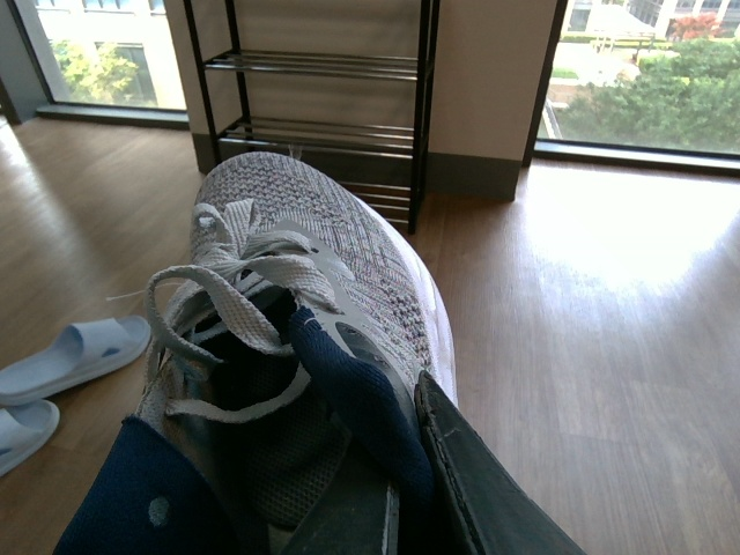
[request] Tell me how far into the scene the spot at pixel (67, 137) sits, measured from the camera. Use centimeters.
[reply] approximately 168cm
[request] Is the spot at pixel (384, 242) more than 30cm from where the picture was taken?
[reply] nope
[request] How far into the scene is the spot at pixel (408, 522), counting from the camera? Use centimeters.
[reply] approximately 7cm
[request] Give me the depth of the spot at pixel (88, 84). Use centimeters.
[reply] approximately 184cm
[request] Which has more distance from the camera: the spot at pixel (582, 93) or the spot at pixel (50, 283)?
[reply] the spot at pixel (582, 93)
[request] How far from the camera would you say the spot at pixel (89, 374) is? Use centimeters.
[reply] approximately 74cm
